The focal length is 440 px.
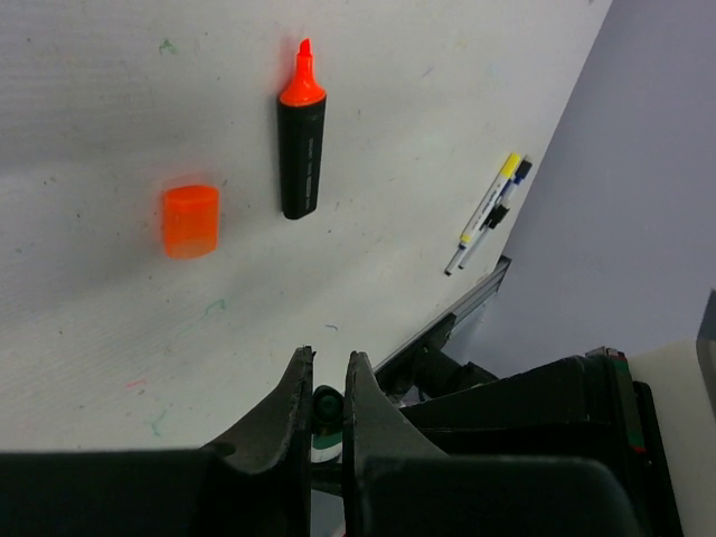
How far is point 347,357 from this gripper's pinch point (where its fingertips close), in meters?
0.326

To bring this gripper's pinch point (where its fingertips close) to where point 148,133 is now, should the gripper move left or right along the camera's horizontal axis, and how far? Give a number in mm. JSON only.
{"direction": "left", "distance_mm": 82}

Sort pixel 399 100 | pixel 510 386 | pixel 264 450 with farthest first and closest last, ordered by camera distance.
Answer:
pixel 399 100, pixel 510 386, pixel 264 450

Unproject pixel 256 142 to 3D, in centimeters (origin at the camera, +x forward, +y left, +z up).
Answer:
(22.5, 5.6, 6.7)

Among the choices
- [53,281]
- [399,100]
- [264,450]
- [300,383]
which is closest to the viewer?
[264,450]

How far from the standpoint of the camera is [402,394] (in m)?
0.616

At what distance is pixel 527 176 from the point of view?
63.5cm

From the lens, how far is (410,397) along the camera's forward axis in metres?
0.636

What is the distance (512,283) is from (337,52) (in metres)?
0.667

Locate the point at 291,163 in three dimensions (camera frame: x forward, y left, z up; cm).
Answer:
(23.8, 4.0, 5.9)

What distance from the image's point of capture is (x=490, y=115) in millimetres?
431

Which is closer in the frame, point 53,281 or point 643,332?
point 53,281

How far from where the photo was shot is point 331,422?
0.386 feet

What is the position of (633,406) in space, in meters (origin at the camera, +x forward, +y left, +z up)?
(0.136, -0.085, -0.043)

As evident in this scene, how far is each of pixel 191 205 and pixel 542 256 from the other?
0.684 meters

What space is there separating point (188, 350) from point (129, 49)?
171 millimetres

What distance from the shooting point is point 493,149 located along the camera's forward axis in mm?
485

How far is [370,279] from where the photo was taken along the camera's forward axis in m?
0.414

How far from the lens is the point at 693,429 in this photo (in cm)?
12.5

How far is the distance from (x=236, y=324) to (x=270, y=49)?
171 mm

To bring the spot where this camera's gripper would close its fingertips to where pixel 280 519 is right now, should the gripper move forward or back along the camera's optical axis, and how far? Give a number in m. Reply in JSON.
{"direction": "back", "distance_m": 0.094}

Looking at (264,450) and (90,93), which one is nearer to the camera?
(264,450)

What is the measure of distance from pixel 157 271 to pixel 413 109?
21.1 centimetres

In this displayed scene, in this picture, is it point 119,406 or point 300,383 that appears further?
point 119,406

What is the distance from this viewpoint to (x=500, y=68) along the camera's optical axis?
1.300ft

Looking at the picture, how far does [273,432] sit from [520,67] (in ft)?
1.494

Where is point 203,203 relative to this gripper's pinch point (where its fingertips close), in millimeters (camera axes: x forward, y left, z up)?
(55, 68, 57)
